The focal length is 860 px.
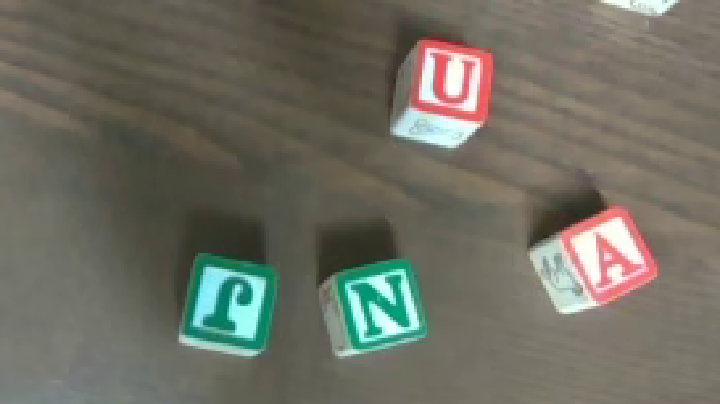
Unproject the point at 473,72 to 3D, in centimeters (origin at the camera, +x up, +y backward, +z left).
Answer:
(5.0, -34.5, -4.3)

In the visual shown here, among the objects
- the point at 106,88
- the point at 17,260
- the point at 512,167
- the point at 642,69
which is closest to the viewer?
the point at 17,260

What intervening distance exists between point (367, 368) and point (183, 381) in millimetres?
72

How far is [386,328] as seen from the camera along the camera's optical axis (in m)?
0.31

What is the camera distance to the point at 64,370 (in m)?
0.31

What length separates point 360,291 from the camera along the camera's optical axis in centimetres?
31.2

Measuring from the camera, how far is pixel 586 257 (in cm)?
33.5

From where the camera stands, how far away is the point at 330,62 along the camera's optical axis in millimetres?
366

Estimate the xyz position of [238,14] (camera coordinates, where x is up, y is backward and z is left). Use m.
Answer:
(0.079, -0.362, 0.052)

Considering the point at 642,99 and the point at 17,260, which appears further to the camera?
the point at 642,99

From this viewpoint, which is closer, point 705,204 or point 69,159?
point 69,159

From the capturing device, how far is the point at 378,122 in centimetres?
36.4

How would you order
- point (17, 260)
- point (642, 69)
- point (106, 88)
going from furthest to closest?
1. point (642, 69)
2. point (106, 88)
3. point (17, 260)

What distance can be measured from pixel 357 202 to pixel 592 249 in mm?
91

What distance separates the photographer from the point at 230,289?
301 millimetres

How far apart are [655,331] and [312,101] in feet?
0.55

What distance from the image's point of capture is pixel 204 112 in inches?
13.69

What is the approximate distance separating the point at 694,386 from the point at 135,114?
252 mm

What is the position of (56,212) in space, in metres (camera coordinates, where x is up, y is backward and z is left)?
(-0.004, -0.323, 0.119)

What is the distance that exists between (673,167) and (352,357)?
0.16 meters

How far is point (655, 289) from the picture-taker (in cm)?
37.2

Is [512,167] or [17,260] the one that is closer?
[17,260]

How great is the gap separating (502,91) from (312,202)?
0.10 metres
